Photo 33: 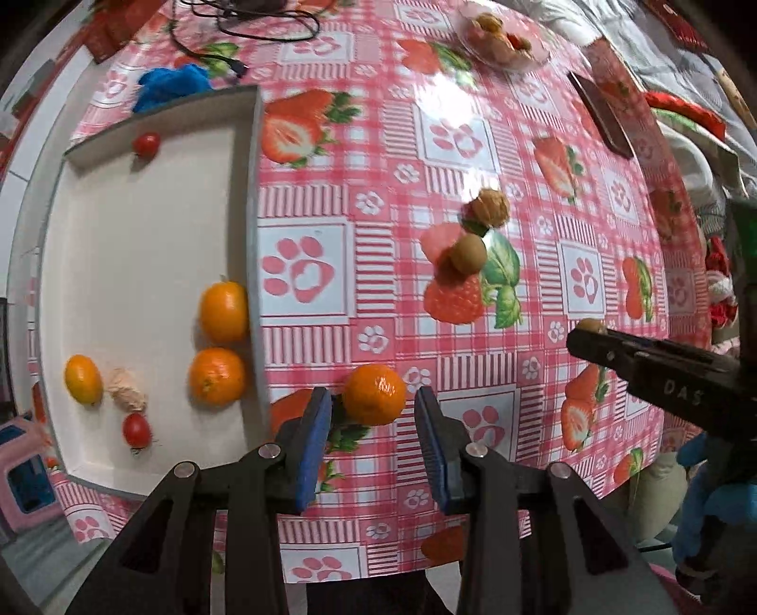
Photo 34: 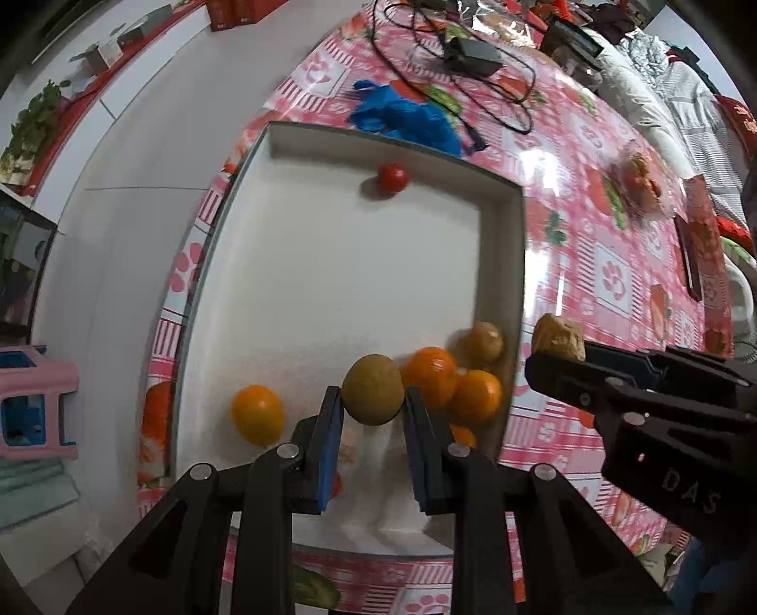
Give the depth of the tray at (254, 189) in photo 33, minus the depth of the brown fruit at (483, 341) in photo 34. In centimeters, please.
-2.6 cm

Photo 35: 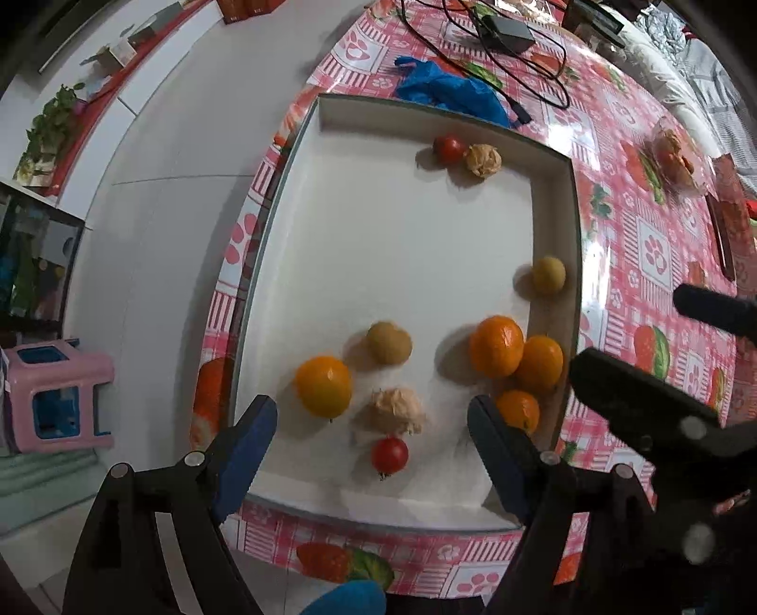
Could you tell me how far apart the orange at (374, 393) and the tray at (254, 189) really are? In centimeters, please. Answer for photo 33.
around 14.4 cm

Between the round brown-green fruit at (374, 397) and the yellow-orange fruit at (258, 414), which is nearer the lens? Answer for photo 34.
the round brown-green fruit

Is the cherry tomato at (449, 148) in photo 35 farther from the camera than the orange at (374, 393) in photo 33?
yes

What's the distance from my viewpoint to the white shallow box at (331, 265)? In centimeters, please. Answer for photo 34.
around 20.2 cm

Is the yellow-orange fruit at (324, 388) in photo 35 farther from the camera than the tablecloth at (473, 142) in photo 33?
no

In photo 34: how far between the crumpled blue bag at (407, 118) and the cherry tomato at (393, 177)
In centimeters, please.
around 7.5 cm

